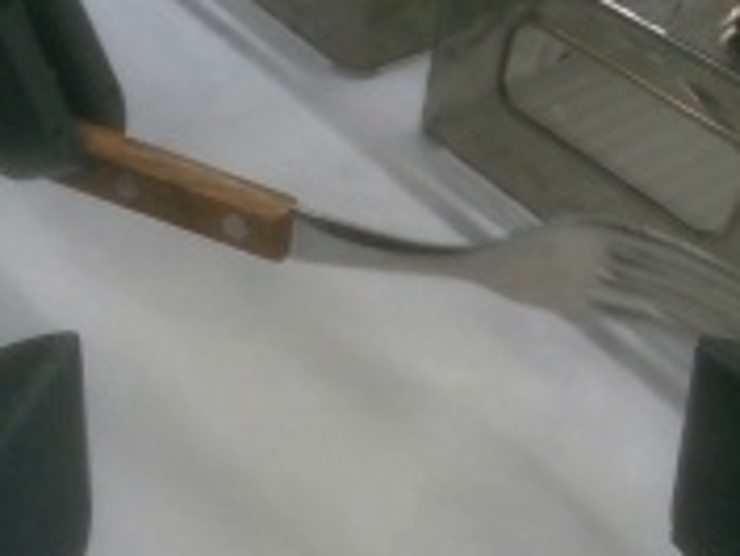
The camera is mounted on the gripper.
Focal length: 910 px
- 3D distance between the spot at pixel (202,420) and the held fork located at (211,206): 6.6 cm
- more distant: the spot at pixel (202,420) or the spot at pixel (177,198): the spot at pixel (202,420)
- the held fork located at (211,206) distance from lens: 18.9 cm
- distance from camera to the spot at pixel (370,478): 22.4 cm
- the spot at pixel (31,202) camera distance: 28.0 cm
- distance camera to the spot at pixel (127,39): 35.2 cm
